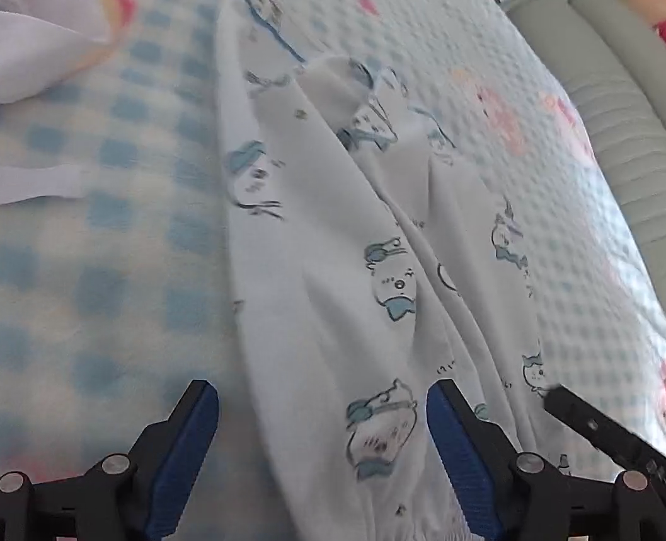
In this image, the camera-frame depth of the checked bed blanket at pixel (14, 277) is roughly 0.09 meters.
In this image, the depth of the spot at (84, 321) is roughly 0.10 meters.
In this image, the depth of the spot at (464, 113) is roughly 0.41 meters.
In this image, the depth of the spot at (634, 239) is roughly 0.69 meters.
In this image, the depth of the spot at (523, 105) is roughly 0.58 meters.
